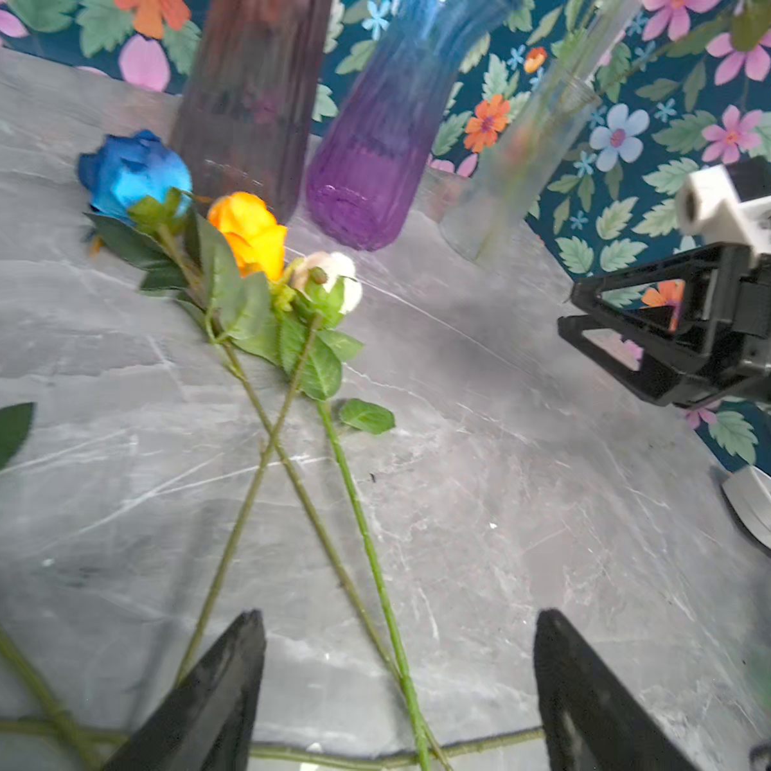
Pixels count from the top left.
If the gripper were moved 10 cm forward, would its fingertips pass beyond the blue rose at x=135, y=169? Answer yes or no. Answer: no
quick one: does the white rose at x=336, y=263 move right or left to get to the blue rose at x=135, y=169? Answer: left
